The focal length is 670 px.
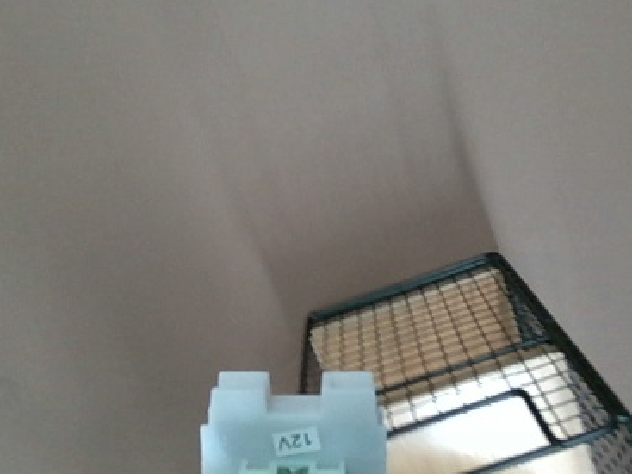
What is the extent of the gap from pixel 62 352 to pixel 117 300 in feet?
0.217

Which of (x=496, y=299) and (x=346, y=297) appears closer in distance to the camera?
(x=496, y=299)

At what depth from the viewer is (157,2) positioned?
470 mm

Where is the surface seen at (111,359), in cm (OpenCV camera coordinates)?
(-16.5, 9.9, 53.6)

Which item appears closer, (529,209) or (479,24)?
(479,24)

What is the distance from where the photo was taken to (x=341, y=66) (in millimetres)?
476

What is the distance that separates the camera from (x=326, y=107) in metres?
0.484

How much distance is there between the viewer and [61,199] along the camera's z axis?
1.657 ft

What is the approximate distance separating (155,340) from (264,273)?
0.344ft

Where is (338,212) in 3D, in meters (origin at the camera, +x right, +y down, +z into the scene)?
(0.017, -0.017, 0.502)

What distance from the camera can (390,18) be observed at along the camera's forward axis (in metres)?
0.468

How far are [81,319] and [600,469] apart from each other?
15.35 inches

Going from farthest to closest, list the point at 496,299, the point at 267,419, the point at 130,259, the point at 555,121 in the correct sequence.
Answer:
the point at 130,259 > the point at 555,121 > the point at 496,299 > the point at 267,419

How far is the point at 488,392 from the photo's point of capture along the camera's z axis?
335 mm

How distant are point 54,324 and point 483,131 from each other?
36.1cm

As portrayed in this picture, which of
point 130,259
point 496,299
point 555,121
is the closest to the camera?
point 496,299

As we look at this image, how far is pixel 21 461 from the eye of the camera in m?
0.562

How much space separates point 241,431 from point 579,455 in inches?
12.13

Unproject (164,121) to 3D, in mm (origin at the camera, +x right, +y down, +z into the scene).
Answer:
(-107, -81, 489)

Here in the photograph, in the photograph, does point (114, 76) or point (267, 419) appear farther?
point (114, 76)

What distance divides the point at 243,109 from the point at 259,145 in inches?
1.07

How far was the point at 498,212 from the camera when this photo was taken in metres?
0.498

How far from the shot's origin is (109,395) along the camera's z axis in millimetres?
544
